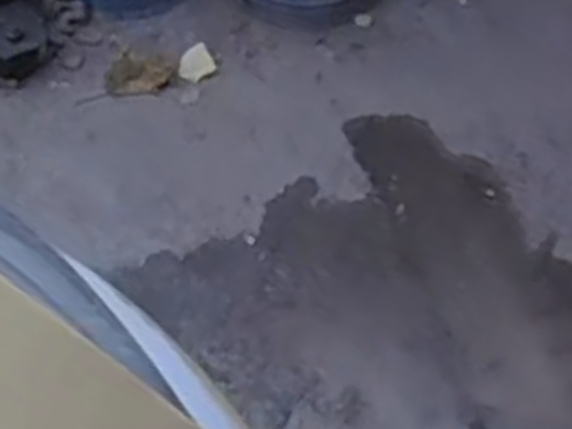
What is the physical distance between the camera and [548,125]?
4.744ft

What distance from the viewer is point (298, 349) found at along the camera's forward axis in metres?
1.252

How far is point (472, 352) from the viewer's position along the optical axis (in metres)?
1.264

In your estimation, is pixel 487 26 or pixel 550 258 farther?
pixel 487 26

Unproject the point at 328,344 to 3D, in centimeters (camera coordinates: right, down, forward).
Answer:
(4.9, 14.8, 125.7)

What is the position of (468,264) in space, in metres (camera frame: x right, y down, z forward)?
(0.222, 0.061, 1.326)

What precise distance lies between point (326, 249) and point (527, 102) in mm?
364

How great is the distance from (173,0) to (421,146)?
1.342 ft

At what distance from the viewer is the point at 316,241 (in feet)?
4.397

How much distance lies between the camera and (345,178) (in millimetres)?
1405

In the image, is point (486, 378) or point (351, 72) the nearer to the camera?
point (486, 378)

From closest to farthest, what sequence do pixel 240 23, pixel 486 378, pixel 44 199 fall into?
pixel 486 378 < pixel 44 199 < pixel 240 23

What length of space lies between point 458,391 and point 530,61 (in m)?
0.509

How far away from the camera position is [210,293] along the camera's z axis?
4.254 ft

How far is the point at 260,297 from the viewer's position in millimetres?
1288

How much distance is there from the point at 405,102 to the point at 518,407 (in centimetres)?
44.5

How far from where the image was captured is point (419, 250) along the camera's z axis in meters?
1.325

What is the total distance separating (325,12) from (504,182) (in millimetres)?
353

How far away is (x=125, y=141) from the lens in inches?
56.26

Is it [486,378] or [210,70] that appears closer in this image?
[486,378]

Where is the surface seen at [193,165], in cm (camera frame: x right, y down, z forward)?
(-11.8, -6.3, 140.8)

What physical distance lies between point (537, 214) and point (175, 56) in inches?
20.89

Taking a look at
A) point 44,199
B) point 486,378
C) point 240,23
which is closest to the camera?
point 486,378
